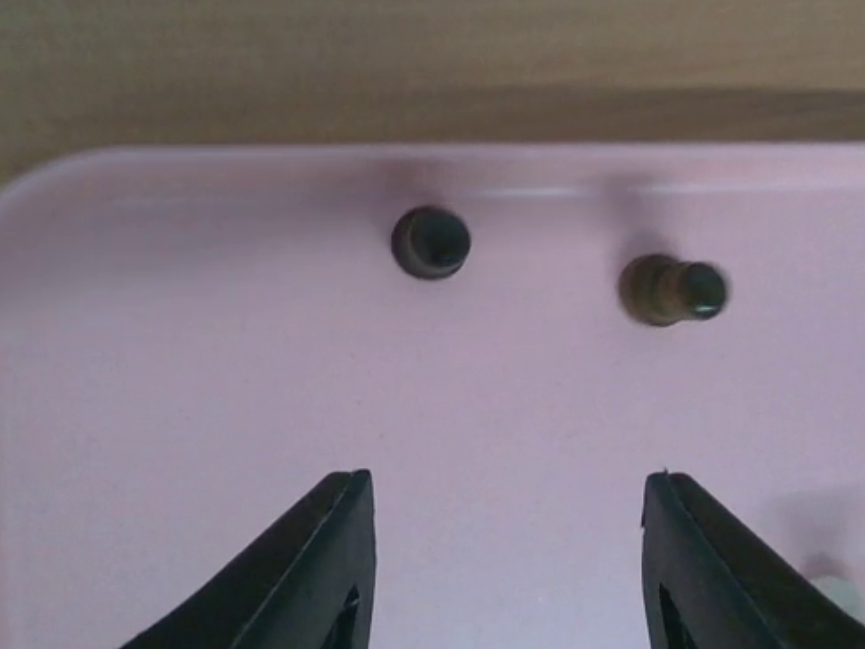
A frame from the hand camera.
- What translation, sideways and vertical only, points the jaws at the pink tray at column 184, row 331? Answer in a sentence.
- The move is 2.4 inches to the left and 0.2 inches up.
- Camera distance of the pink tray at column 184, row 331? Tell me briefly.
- Roughly 5.2 inches from the viewpoint.
